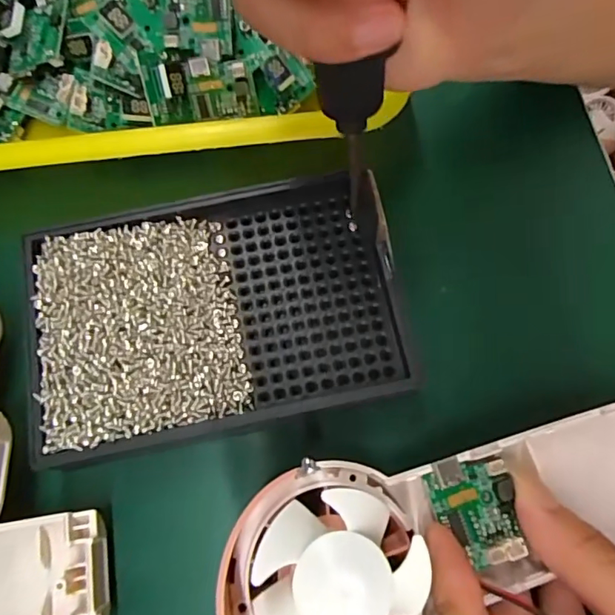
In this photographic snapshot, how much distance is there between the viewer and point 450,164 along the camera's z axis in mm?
217

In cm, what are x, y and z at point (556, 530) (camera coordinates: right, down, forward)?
(7.3, 6.5, 14.6)

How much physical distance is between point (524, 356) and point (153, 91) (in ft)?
0.60

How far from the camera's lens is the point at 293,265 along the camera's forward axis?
197 mm

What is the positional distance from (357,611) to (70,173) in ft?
0.60

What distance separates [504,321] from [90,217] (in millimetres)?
169

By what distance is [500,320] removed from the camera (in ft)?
0.66

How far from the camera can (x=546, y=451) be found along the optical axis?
6.78 inches

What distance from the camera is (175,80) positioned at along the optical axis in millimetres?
200

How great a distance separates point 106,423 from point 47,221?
0.271 feet

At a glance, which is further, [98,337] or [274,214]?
[274,214]

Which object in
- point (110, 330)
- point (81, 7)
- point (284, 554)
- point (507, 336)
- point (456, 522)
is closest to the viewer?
point (284, 554)

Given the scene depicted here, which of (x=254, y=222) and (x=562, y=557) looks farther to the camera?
(x=254, y=222)

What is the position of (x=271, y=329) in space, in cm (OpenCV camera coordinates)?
(-1.4, 0.8, 19.0)

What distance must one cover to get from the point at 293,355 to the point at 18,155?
133mm

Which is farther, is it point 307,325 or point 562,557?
point 307,325

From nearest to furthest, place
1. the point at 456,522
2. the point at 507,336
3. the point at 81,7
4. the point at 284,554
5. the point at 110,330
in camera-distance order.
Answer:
the point at 284,554 → the point at 456,522 → the point at 110,330 → the point at 507,336 → the point at 81,7

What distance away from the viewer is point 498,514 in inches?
6.22

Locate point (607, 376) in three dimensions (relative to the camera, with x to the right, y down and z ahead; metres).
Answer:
(0.113, 0.026, 0.188)

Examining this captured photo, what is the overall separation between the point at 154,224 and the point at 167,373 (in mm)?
60

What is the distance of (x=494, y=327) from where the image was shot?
20.2cm

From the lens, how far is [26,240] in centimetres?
19.1

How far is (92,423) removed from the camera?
16.9 cm
